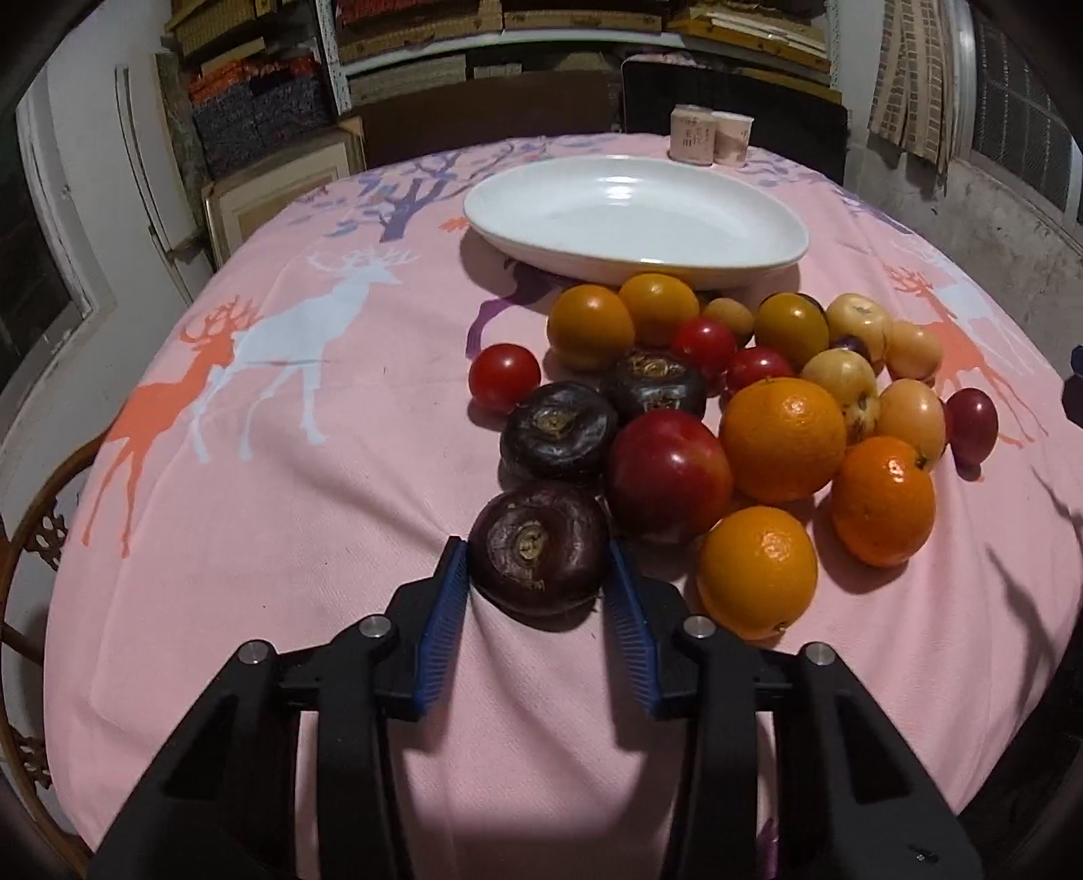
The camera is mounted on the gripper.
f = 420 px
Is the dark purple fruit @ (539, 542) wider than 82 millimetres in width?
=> no
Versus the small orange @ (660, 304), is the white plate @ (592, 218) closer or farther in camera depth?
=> farther
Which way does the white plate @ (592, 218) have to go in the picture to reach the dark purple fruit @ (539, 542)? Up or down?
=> down
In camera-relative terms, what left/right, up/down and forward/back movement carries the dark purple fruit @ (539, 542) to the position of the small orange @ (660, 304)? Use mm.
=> right 55 / up 91 / forward 63
